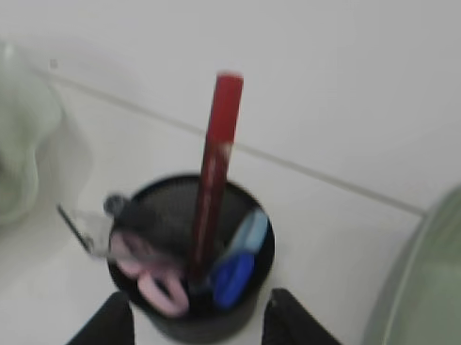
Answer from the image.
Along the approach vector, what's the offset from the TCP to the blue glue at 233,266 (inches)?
3.0 inches

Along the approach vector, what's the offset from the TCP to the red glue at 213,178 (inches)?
3.2 inches

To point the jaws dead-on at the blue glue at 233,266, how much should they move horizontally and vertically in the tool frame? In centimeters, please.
1.8 centimeters to the right / 3.7 centimeters down

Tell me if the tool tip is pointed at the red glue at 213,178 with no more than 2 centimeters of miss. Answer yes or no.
Yes

